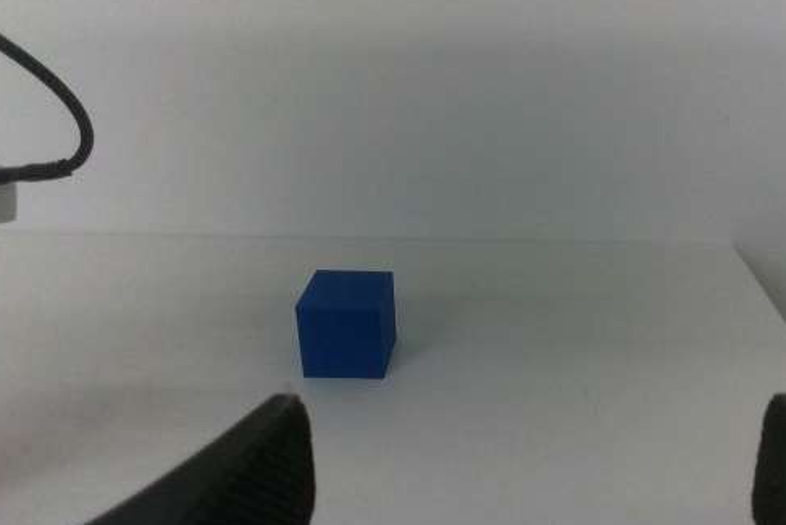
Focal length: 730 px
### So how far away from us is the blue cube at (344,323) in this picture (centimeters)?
43.8

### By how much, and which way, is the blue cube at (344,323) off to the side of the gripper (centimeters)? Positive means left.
+9.8

